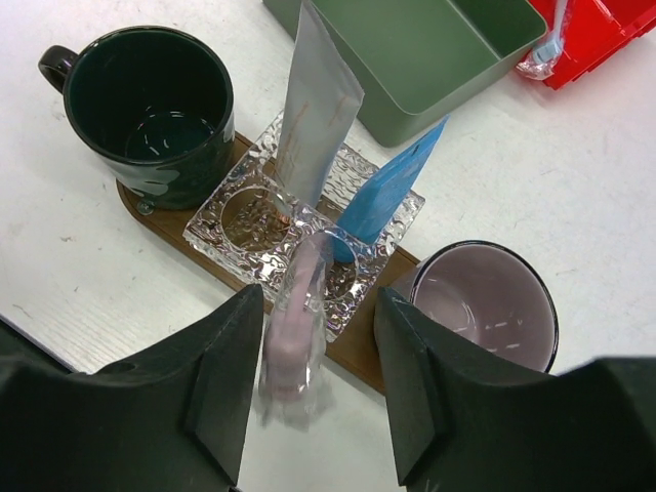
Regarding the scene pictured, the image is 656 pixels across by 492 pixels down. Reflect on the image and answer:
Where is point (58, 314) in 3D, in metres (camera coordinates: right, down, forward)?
(-0.191, 0.050, 0.285)

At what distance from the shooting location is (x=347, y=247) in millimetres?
223

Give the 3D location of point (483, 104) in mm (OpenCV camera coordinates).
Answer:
(158, -141, 401)

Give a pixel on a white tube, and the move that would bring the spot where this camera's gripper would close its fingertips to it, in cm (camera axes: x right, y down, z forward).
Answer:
(312,113), offset (-0.3, -7.6, 2.5)

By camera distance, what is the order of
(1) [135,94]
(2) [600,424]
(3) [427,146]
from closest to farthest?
(2) [600,424] < (3) [427,146] < (1) [135,94]

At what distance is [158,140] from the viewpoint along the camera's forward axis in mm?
297

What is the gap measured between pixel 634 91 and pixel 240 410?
540mm

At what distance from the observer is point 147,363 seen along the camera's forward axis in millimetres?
77

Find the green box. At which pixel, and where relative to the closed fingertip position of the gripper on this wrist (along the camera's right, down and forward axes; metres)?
(431, 51), offset (0.109, -0.213, 0.255)

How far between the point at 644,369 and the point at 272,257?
0.191m

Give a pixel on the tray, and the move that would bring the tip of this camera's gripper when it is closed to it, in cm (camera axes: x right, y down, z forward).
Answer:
[361,354], offset (2.8, 6.0, 14.0)

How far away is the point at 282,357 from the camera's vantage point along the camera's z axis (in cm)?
15.0

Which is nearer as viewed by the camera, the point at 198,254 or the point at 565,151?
the point at 198,254

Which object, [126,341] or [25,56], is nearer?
[126,341]

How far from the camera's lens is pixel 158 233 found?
0.289 metres

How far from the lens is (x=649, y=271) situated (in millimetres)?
384

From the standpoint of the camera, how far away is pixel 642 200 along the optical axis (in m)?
0.405

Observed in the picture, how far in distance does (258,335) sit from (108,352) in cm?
20.2

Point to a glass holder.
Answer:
[246,220]

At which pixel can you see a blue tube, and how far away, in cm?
(384, 190), 17.4 cm

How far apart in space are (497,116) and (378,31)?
0.146m

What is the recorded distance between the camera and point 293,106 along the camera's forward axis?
0.184 meters
